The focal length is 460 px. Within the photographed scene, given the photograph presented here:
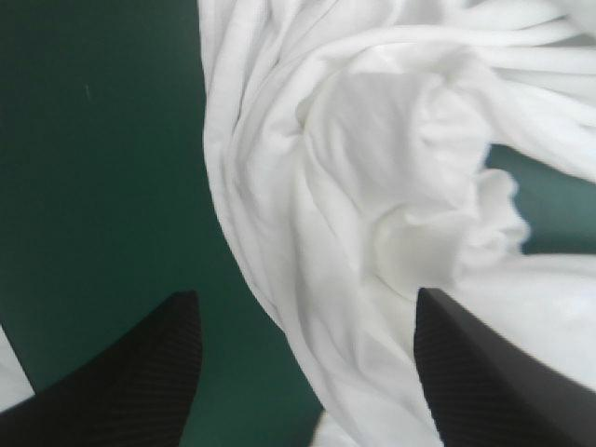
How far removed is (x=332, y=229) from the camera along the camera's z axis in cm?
19.8

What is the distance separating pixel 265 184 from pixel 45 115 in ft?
0.420

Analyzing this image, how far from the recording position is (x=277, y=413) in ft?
0.729

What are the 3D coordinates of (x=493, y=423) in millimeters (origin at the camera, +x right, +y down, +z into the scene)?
(33, 37, 77)

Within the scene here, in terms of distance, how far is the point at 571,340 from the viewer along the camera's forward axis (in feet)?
0.568

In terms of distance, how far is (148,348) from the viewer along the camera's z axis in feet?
0.294

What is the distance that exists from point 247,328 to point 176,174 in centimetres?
8.1

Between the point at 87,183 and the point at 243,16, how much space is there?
0.117 m

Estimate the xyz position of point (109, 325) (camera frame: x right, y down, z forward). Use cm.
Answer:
(-9.9, 6.5, 24.5)

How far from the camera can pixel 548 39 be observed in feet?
0.549

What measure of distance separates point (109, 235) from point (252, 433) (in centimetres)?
12.2

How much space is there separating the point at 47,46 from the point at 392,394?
235mm

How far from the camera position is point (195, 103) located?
0.214m

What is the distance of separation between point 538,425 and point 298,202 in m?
0.144

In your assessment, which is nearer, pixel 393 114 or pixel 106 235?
pixel 393 114

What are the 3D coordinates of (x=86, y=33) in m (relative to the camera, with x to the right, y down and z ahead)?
(-0.103, -0.082, 0.228)

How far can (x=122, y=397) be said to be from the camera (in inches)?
2.96

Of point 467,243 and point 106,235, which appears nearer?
point 467,243

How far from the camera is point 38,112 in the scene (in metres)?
0.242

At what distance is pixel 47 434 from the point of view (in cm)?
6.2
